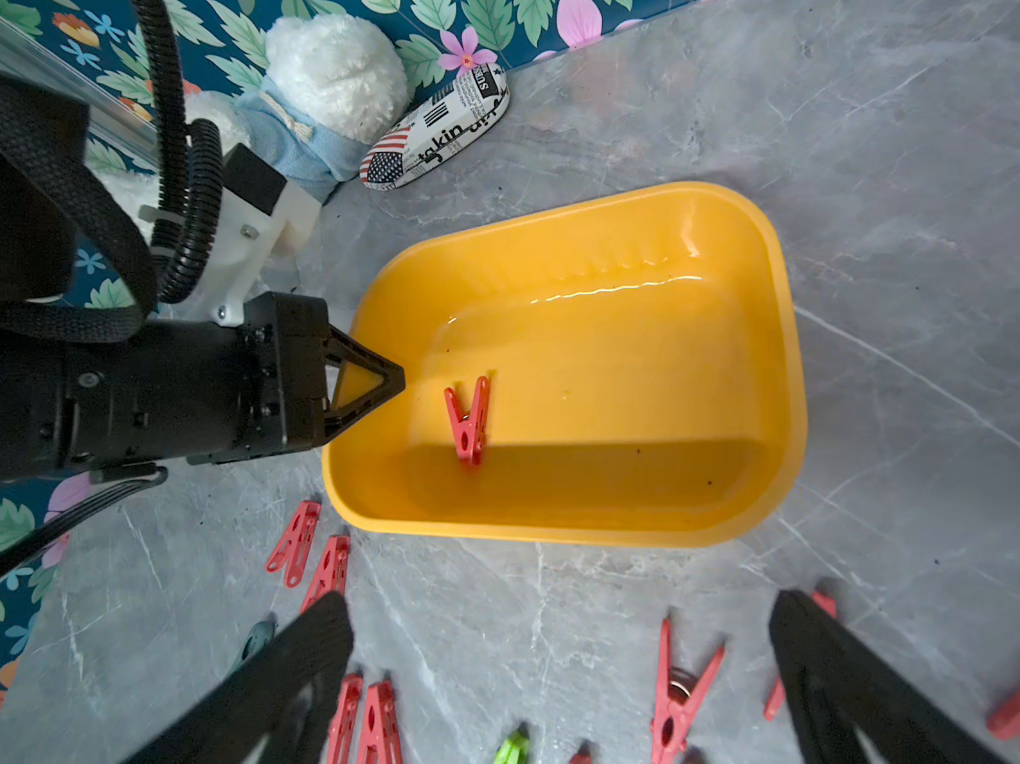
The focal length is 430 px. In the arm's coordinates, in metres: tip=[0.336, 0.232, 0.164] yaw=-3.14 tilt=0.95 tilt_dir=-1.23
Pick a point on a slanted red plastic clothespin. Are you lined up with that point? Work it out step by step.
Slanted red plastic clothespin: pixel (332, 569)
Going straight down, the gripper lands at: (672, 591)
Offset right in the picture ≈ -0.227 m
Offset up in the picture ≈ 0.006 m
Picture right, in the arm's axes = (cos(yaw), sin(yaw)) = (cos(-3.14), sin(-3.14)) = (-1.000, -0.002)
Picture up, in the arm's axes = (-sin(yaw), cos(yaw)) = (0.002, -1.000)
Move = offset right × picture right + offset up × picture up = -0.227 × (-1.000, -0.002) + 0.006 × (0.002, -1.000) = (0.227, -0.006) m
New position = tip + move = (0.336, 0.232) + (0.227, -0.006) = (0.563, 0.226) m
Distance to move = √(0.227² + (-0.006)²) = 0.227 m
Lined up (within 0.02 m)? 0.227 ≥ 0.02, so no
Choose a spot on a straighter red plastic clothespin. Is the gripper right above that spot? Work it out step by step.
Straighter red plastic clothespin: pixel (294, 546)
Going straight down, the gripper lands at: (672, 591)
Offset right in the picture ≈ -0.270 m
Offset up in the picture ≈ 0.021 m
Picture right, in the arm's axes = (cos(yaw), sin(yaw)) = (cos(-3.14), sin(-3.14)) = (-1.000, -0.002)
Picture up, in the arm's axes = (-sin(yaw), cos(yaw)) = (0.002, -1.000)
Move = offset right × picture right + offset up × picture up = -0.270 × (-1.000, -0.002) + 0.021 × (0.002, -1.000) = (0.270, -0.020) m
New position = tip + move = (0.336, 0.232) + (0.270, -0.020) = (0.606, 0.212) m
Distance to move = √(0.270² + (-0.020)²) = 0.271 m
Lined up (within 0.02 m)? 0.271 ≥ 0.02, so no
